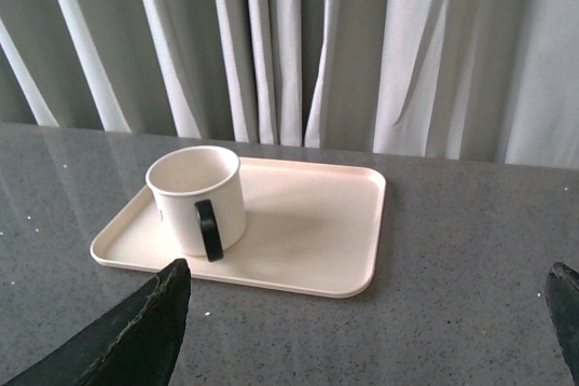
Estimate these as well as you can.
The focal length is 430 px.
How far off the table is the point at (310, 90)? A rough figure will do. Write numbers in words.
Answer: nine centimetres
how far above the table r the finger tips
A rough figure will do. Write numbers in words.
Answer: twenty-four centimetres
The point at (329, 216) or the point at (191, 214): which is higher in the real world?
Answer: the point at (191, 214)
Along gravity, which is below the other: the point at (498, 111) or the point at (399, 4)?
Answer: the point at (498, 111)
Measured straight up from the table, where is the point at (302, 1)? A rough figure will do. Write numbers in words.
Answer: twenty-one centimetres
